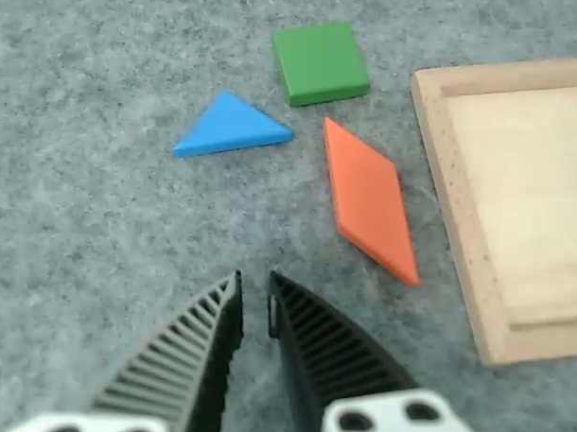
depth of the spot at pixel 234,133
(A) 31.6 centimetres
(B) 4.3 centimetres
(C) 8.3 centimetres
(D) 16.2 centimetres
D
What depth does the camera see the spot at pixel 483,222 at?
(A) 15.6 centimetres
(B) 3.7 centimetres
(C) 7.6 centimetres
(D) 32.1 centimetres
A
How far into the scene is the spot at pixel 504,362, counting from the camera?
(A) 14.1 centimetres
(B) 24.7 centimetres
A
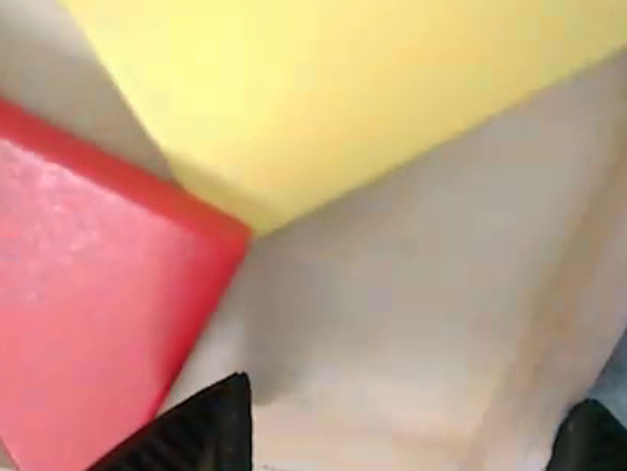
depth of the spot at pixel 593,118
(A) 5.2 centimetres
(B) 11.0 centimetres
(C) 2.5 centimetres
B
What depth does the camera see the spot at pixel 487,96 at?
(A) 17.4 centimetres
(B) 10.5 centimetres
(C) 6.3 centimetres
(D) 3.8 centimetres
B
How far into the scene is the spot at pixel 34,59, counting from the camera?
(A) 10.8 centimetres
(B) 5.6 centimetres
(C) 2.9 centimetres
A
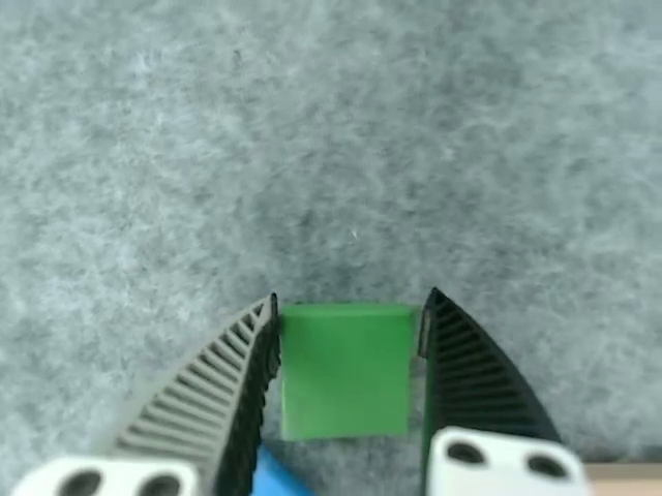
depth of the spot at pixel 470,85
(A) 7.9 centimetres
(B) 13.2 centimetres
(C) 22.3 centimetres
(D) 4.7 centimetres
B
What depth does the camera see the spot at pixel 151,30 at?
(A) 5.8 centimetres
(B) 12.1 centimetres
B
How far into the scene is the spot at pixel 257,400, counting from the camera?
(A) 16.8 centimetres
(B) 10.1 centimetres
B
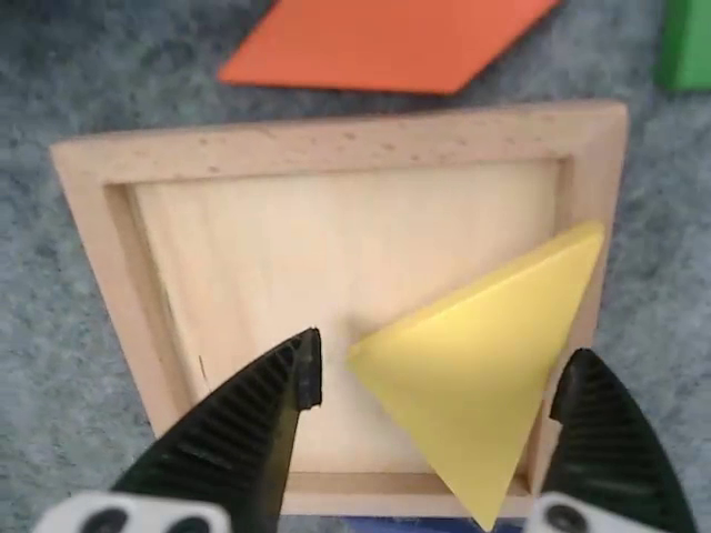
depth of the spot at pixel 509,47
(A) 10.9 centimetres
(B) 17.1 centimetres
A
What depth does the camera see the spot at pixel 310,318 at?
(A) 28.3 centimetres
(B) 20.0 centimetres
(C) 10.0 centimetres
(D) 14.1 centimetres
D
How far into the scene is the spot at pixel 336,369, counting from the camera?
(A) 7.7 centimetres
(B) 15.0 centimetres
B
